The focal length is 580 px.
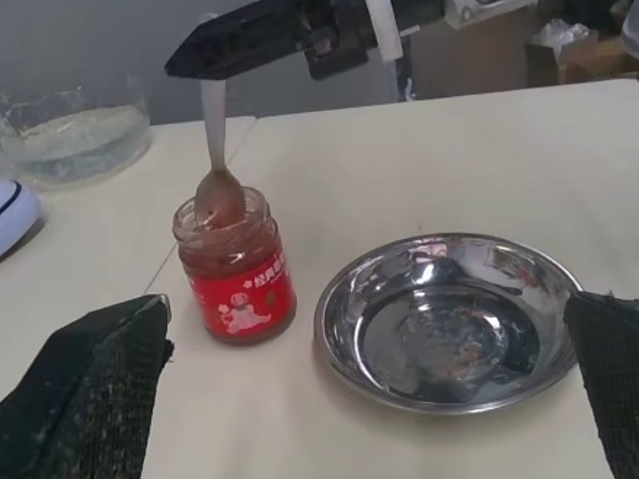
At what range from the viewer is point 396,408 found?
254 mm

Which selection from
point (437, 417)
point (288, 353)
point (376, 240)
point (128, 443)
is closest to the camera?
point (128, 443)

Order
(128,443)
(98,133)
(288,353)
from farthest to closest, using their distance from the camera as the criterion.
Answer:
(98,133)
(288,353)
(128,443)

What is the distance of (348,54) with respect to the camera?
0.27 m

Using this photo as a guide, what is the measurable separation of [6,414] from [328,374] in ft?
0.82

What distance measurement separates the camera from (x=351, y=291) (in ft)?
1.08

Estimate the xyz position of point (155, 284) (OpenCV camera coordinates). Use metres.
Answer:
(-0.115, 0.032, 0.405)

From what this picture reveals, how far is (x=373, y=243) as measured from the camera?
0.40 meters

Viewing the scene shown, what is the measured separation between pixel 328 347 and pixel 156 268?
0.601ft

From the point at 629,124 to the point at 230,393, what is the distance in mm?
405

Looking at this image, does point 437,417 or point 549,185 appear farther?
point 549,185

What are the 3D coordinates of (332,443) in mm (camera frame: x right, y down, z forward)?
(6, 96, 267)

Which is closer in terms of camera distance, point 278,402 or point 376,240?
point 278,402

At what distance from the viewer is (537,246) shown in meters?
0.37

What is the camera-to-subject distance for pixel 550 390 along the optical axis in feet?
0.89

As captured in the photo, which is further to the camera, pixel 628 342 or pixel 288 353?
pixel 288 353

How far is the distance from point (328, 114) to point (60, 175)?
0.929 feet

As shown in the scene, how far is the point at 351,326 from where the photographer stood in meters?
0.32

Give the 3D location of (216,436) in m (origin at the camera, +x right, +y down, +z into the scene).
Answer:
(-0.051, 0.098, 0.282)

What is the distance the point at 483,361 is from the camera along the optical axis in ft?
0.95

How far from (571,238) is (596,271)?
3.7 cm

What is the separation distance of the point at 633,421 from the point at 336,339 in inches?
8.95

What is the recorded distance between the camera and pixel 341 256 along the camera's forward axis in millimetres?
394
